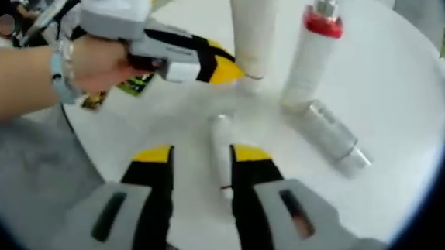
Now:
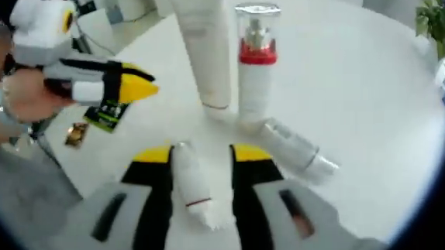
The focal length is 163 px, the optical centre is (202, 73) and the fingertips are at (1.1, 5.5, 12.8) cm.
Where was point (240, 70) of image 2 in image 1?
[302, 38]
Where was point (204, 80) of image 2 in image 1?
[248, 43]
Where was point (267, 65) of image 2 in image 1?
[332, 38]
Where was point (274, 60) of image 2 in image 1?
[339, 35]
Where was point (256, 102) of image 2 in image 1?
[311, 77]
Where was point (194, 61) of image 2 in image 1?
[238, 20]
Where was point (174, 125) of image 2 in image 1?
[209, 95]
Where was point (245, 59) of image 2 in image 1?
[311, 26]
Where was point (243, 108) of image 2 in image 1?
[292, 82]
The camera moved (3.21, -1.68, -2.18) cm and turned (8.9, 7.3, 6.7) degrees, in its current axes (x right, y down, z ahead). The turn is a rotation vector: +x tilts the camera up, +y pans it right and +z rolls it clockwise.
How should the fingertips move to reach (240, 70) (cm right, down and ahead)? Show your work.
Same point in image 1: (302, 38)
Lens distortion: too large to triangulate
Estimated depth ~ 15.6 cm
Right of the camera ~ 3.8 cm
Down from the camera ~ -0.3 cm
Offset = (right, down, depth) - fingertips = (3.8, -0.3, 15.6) - (1.1, 5.5, 12.8) = (2.7, -5.8, 2.8) cm
Between the fingers? no
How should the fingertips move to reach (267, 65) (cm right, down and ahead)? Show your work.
Same point in image 1: (332, 38)
Lens distortion: too large to triangulate
Estimated depth ~ 13.8 cm
Right of the camera ~ 5.9 cm
Down from the camera ~ -0.8 cm
Offset = (right, down, depth) - fingertips = (5.9, -0.8, 13.8) - (1.1, 5.5, 12.8) = (4.8, -6.3, 1.0) cm
Between the fingers? no
